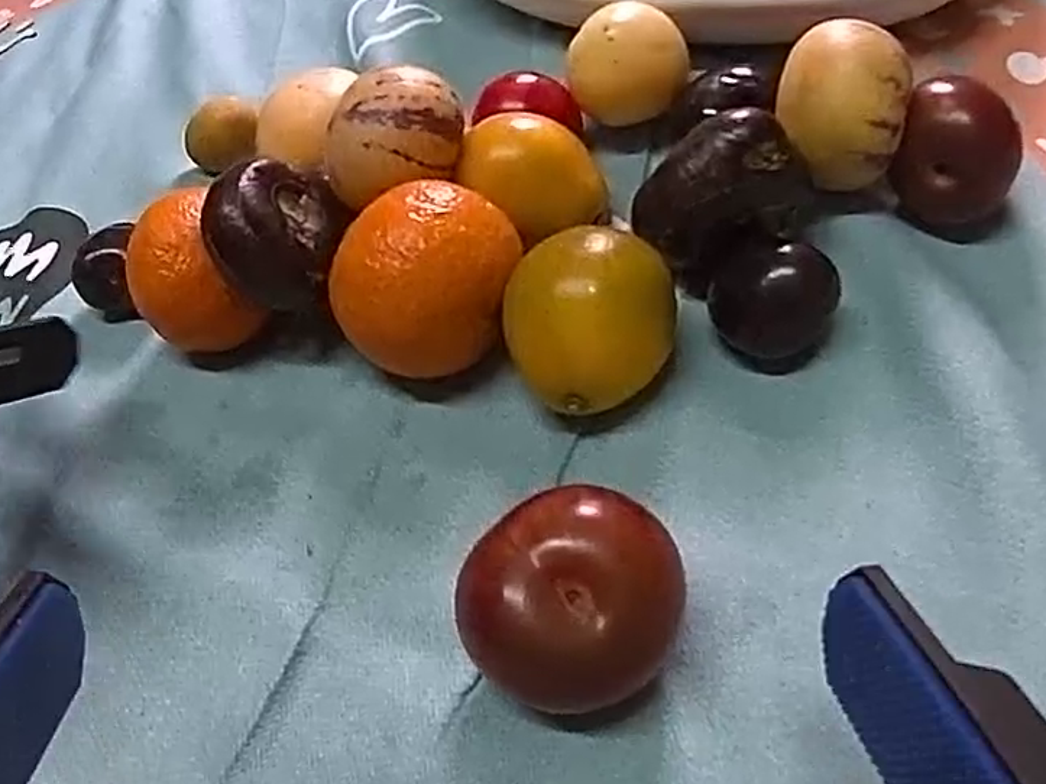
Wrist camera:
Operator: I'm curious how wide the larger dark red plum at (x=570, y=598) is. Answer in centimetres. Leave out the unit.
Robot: 3.8
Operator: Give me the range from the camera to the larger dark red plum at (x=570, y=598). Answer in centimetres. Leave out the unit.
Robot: 13.6
